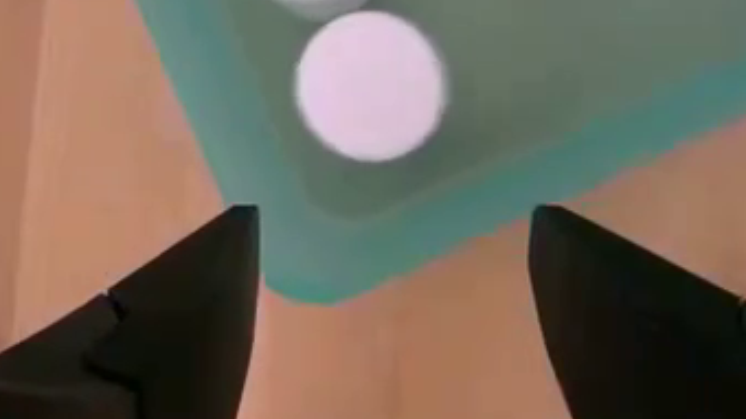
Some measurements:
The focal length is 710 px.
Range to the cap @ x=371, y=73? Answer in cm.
16.8
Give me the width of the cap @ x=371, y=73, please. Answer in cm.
3.6
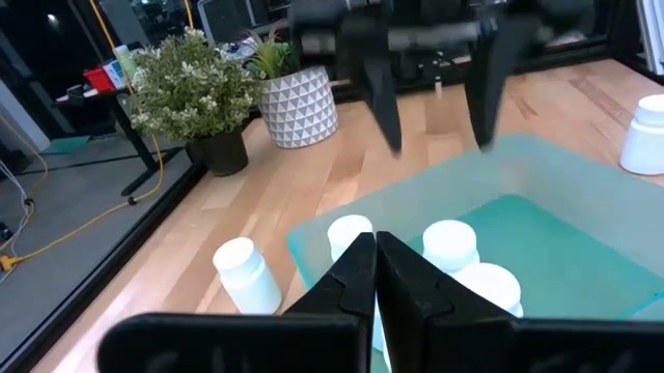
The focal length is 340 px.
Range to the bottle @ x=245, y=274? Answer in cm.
27.3
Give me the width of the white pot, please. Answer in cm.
11.9
